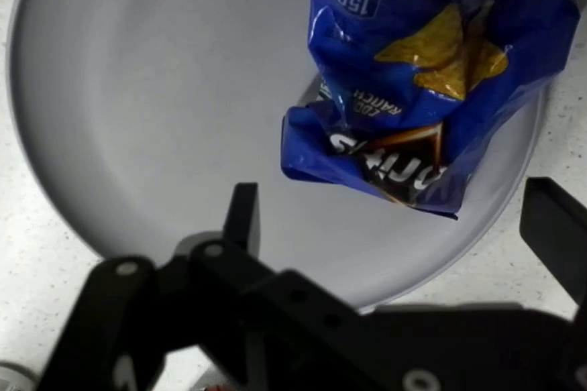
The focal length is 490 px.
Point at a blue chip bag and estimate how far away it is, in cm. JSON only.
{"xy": [445, 21], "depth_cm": 17.4}
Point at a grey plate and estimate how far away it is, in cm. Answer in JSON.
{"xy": [162, 70], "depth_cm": 25.0}
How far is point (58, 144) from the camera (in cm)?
26.2
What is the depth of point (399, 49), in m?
0.189
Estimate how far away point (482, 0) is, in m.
0.183
